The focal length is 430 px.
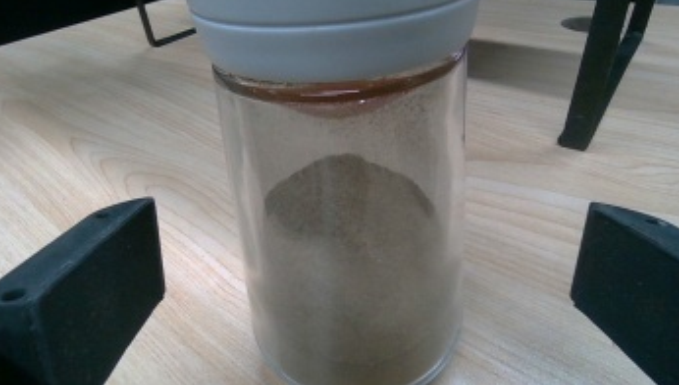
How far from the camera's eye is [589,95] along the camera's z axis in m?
0.203

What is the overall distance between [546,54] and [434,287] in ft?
0.906

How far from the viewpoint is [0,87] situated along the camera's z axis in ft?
1.075

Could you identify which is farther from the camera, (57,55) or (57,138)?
(57,55)

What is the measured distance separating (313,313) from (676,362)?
6.7cm

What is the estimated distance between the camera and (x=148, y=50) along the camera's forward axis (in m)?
0.376

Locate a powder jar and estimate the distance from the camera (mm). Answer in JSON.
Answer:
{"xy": [348, 232], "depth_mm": 88}

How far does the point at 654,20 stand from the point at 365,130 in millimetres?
397

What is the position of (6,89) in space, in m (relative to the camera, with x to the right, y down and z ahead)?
(-0.261, -0.081, 0.321)

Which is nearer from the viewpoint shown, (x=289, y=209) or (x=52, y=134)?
(x=289, y=209)

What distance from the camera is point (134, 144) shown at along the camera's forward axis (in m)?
0.243

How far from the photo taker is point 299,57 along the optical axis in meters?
0.067

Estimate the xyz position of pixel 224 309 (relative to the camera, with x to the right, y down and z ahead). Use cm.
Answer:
(-4.1, 4.1, 15.0)

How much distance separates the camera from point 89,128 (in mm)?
262

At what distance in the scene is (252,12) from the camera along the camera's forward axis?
0.064m

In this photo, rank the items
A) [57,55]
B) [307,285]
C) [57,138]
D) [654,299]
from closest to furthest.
1. [654,299]
2. [307,285]
3. [57,138]
4. [57,55]

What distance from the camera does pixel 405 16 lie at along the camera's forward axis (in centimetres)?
6.5
